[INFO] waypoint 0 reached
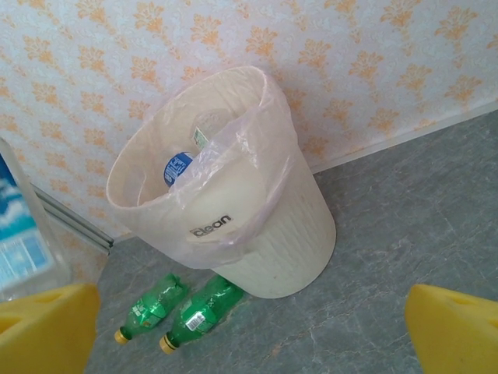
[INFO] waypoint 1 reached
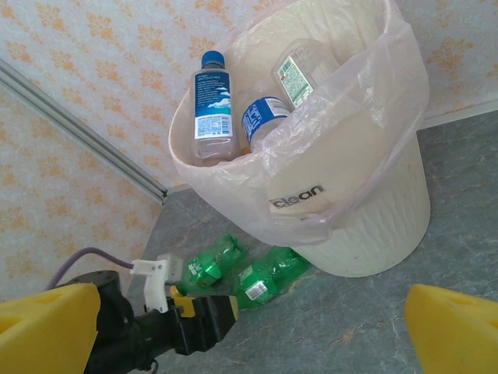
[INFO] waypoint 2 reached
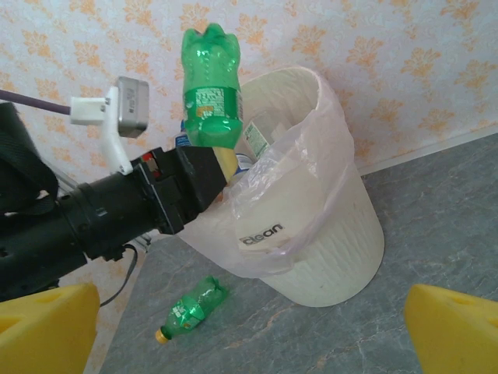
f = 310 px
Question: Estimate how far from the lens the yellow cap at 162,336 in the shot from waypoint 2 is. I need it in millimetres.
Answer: Roughly 589 millimeters.

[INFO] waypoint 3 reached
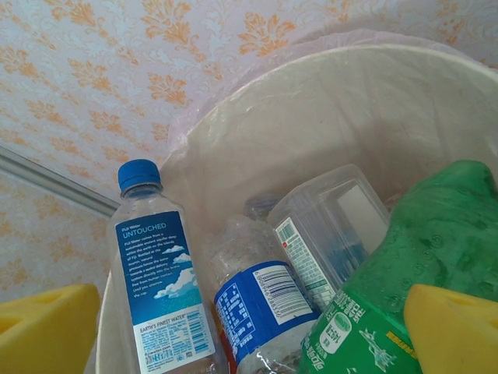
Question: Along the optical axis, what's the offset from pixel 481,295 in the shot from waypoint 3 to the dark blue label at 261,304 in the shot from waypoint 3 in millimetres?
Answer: Roughly 71 millimeters.

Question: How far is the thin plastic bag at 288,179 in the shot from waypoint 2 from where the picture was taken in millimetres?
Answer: Roughly 276 millimeters.

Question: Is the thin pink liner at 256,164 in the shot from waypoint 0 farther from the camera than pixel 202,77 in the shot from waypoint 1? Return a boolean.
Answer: False

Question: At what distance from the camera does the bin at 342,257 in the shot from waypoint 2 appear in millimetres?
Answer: Roughly 410 millimeters.

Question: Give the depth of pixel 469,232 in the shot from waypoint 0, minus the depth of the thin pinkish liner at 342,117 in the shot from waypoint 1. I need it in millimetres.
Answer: 225 millimeters.

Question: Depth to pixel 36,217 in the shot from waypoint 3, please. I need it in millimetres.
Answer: Roughly 619 millimeters.

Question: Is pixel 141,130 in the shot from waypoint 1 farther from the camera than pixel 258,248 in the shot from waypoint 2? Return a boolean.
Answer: True

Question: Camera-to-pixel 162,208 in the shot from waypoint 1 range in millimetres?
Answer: Roughly 867 millimeters.

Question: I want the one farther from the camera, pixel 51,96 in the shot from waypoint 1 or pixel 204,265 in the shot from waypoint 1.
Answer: Pixel 51,96 in the shot from waypoint 1.

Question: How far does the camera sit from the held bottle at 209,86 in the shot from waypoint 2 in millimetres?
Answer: Roughly 289 millimeters.

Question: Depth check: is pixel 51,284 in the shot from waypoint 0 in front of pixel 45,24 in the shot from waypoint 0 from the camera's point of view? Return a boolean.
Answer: True

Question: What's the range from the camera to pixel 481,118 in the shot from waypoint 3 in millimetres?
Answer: Roughly 147 millimeters.

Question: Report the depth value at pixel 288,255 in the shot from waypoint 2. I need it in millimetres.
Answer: Roughly 333 millimeters.

